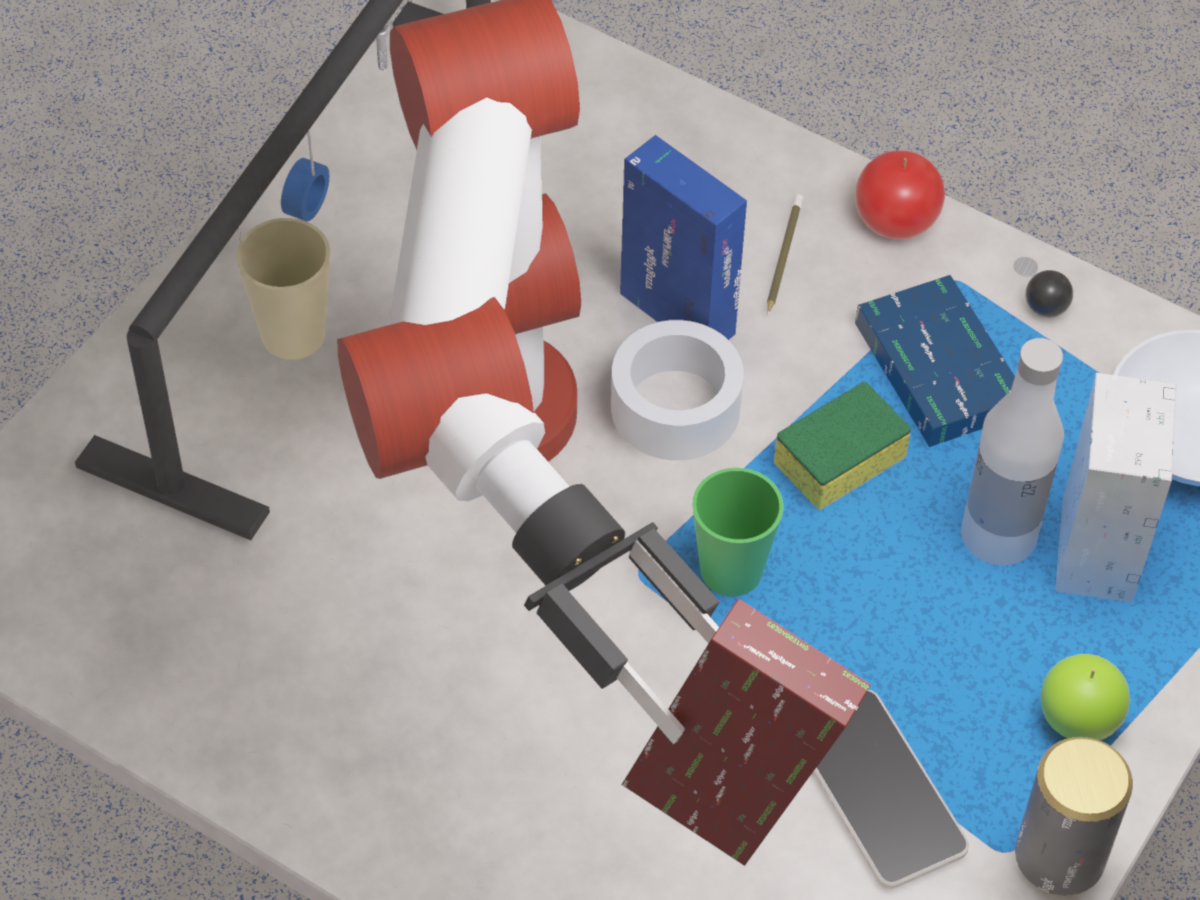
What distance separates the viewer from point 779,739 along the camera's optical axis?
168.2 centimetres

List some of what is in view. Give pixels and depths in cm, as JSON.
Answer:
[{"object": "box", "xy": [680, 239], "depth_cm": 215.3}, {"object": "bolt", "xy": [382, 49], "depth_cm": 220.9}]

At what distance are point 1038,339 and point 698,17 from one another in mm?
1530

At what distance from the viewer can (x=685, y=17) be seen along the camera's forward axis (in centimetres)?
340.9

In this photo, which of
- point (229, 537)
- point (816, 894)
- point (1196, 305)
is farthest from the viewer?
point (1196, 305)

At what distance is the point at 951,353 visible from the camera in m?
2.213

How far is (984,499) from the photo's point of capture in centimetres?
207.0

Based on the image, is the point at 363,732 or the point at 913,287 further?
the point at 913,287

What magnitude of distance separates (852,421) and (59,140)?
1.450 metres

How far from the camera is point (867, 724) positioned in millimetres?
2032

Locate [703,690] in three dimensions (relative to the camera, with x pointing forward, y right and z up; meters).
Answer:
(1.687, 0.064, -0.149)

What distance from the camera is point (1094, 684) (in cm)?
199.4

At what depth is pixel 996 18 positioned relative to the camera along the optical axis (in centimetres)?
341.5

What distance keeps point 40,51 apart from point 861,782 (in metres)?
1.780

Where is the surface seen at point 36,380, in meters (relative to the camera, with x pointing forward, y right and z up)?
(3.065, -0.635, 0.078)

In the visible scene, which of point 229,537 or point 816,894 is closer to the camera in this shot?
point 816,894

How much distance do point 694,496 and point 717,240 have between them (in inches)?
8.31

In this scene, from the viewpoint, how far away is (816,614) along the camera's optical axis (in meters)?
2.097
